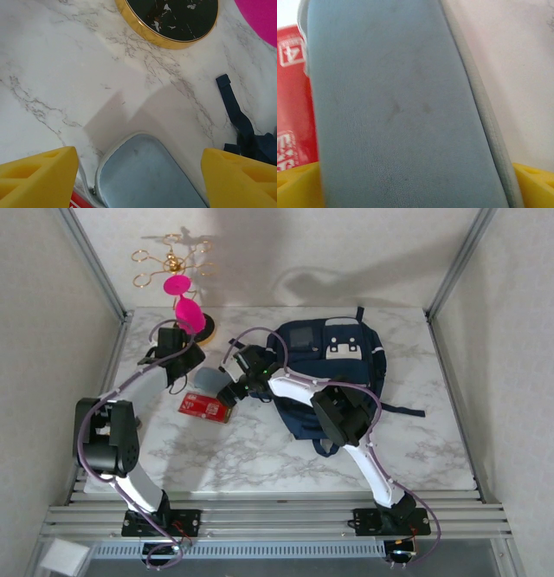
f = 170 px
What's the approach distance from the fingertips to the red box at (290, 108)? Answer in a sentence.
Along the tool axis, the red box at (290, 108) sits beyond the tool tip by 3.0 cm.
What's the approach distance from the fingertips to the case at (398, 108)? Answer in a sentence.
Along the tool axis, the case at (398, 108) sits beyond the tool tip by 0.7 cm.
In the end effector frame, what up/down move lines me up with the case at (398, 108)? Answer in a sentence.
Viewed through the wrist-mounted camera, the case at (398, 108) is displaced vertically from the gripper's boresight by 3.5 cm up.
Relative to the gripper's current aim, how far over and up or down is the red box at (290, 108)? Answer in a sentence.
The sideways and vertical offset from the gripper's axis to the red box at (290, 108) is 8.4 cm left and 2.3 cm up.
